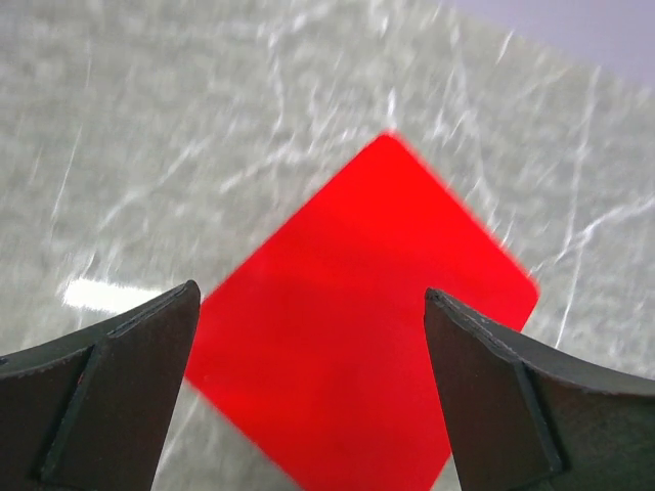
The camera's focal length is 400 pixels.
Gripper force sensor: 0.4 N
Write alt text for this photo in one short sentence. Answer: Two dark gripper fingers over a flat red object on a grey marbled surface.
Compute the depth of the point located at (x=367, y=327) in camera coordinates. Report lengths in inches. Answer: 11.1 inches
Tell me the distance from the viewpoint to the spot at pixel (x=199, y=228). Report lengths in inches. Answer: 13.5 inches
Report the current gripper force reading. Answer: 0.4 N
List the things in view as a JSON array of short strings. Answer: ["red square-cornered flat object", "grey marbled surface with white veins", "two dark gripper fingers"]
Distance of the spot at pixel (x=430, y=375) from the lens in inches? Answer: 11.4 inches
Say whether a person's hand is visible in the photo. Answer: No, none is visible.
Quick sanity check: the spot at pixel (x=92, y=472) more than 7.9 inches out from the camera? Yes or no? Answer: no
